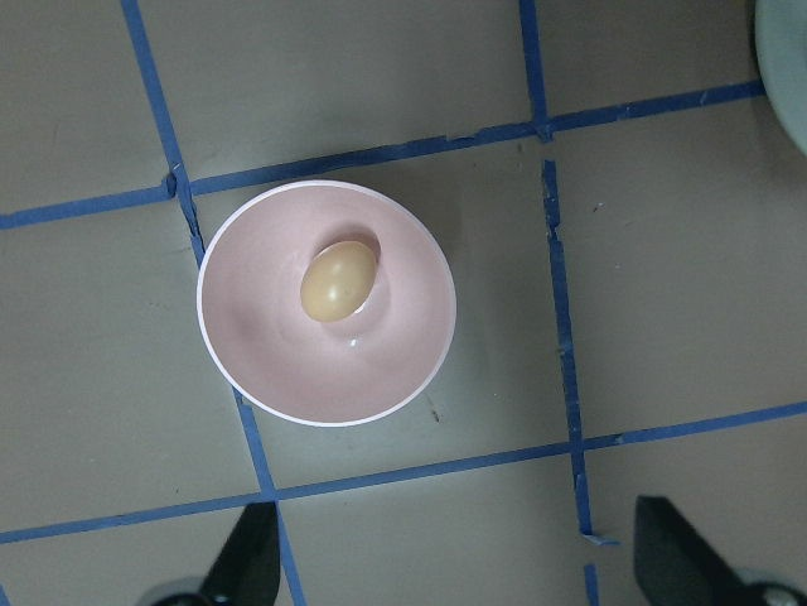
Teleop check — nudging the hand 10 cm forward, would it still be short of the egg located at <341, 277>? yes
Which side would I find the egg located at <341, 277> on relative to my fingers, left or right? left
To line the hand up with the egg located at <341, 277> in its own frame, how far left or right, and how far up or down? 5.5 cm left / 5.2 cm up
